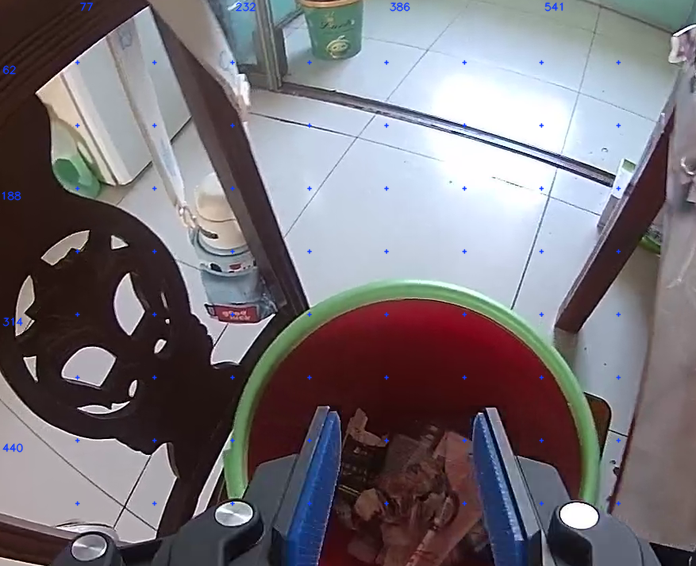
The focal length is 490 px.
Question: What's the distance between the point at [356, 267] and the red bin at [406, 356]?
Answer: ~78.0 cm.

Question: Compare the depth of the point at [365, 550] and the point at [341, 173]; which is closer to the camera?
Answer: The point at [365, 550].

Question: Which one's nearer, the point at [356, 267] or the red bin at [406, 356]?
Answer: The red bin at [406, 356].

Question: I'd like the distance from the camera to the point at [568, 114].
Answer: ~145.8 cm.

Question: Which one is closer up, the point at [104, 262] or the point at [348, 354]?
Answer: The point at [104, 262].

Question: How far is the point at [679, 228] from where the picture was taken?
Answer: ~30.4 cm.

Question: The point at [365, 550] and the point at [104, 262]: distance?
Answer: ~33.8 cm.

